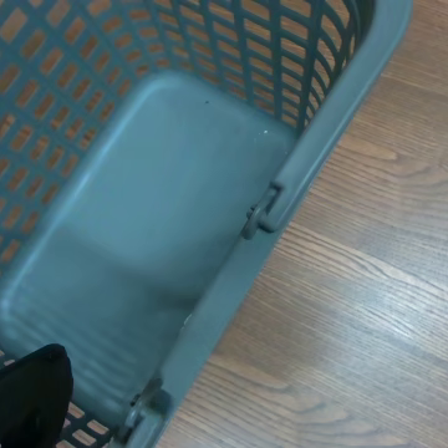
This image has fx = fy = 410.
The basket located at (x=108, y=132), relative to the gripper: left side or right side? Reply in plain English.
Left, that's it.

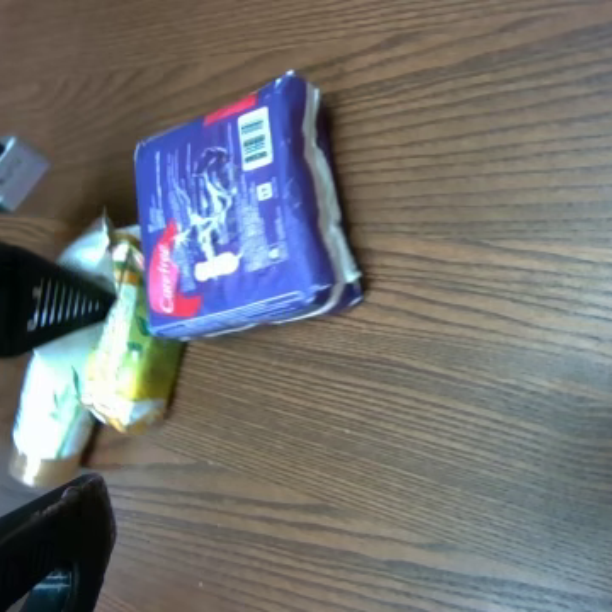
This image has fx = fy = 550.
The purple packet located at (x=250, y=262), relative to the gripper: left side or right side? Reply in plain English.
Left, that's it.

